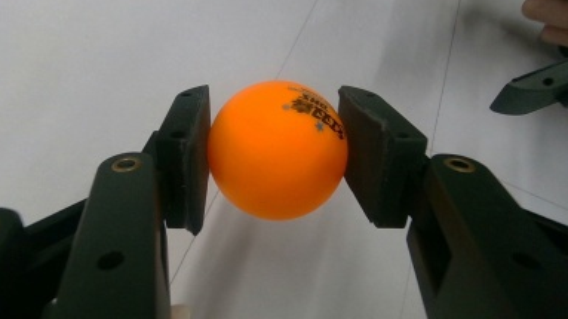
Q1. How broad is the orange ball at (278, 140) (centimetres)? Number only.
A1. 3.9

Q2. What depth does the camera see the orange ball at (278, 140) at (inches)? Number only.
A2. 3.2

